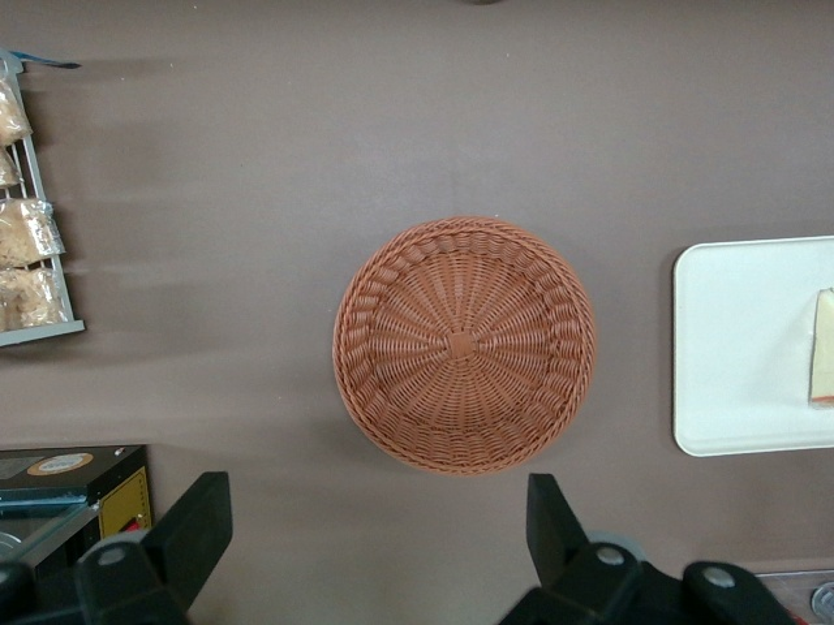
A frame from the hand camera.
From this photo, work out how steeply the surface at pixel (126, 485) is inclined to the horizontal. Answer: 86 degrees.
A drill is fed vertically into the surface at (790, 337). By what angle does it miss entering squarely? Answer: 0 degrees.
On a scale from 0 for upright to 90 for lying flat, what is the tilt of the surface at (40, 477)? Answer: 0 degrees.
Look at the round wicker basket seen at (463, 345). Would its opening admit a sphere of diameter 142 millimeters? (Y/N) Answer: Y.
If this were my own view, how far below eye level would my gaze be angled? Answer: 84 degrees.
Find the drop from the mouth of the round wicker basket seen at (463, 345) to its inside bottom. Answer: 43 millimeters.
